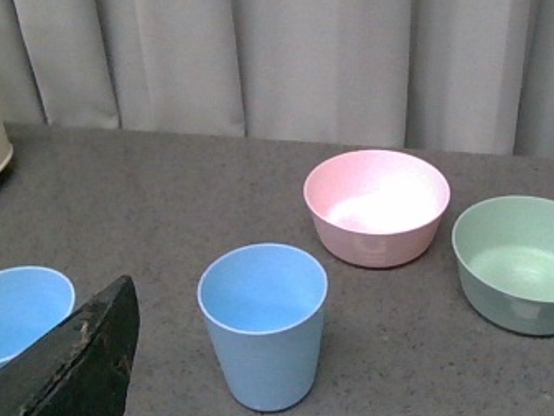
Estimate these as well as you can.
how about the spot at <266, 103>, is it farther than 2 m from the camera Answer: No.
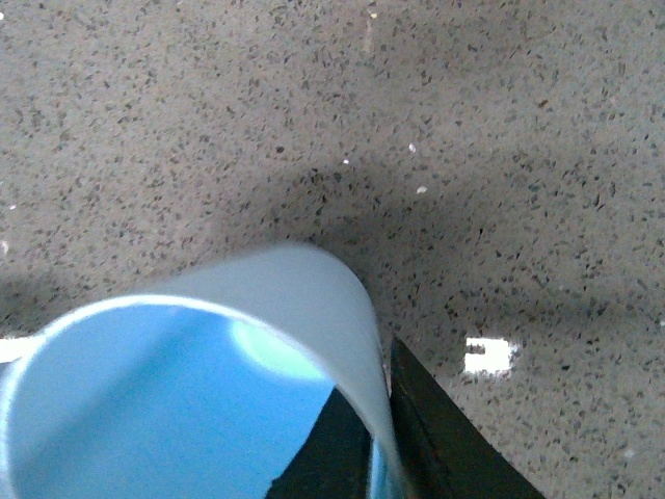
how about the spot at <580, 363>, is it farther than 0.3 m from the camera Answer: No.
